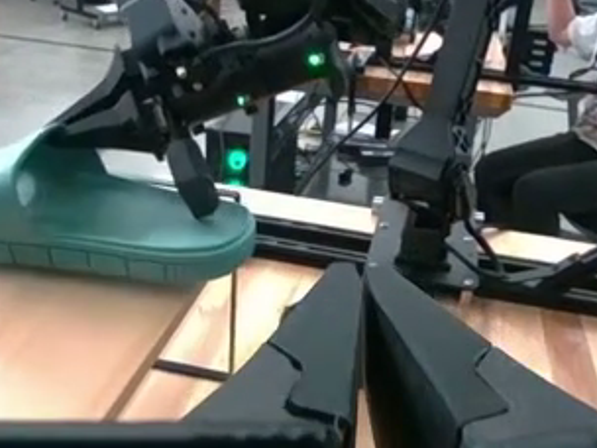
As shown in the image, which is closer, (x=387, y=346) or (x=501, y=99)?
(x=387, y=346)

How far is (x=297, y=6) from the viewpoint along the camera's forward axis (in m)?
0.408

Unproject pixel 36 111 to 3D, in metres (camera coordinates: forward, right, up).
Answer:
(3.856, -1.591, 0.688)

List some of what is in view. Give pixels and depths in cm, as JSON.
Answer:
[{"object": "slide", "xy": [44, 223], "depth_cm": 42.8}]

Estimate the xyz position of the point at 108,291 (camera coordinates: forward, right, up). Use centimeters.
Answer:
(43.5, -12.7, -4.5)

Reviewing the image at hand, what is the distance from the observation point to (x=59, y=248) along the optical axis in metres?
0.428

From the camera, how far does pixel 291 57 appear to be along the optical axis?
41.6cm

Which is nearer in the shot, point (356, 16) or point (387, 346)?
point (387, 346)

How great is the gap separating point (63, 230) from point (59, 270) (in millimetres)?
37

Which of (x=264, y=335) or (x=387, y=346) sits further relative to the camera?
(x=264, y=335)

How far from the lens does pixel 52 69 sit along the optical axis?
4.617 m

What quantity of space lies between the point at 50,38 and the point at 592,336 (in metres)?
5.454

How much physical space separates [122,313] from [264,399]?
37.1cm

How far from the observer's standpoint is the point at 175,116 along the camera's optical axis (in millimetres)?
436

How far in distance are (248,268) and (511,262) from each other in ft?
1.028

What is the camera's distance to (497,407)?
62 mm

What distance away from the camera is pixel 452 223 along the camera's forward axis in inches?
28.75

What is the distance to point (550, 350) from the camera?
655 millimetres
